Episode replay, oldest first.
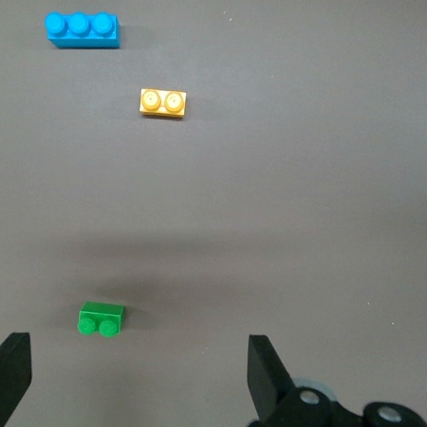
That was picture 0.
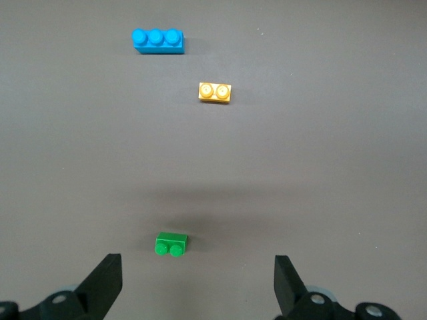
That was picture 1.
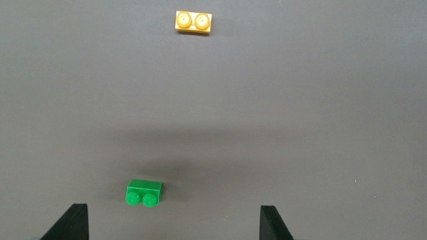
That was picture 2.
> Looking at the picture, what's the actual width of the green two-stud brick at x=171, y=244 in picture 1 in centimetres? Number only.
6.3
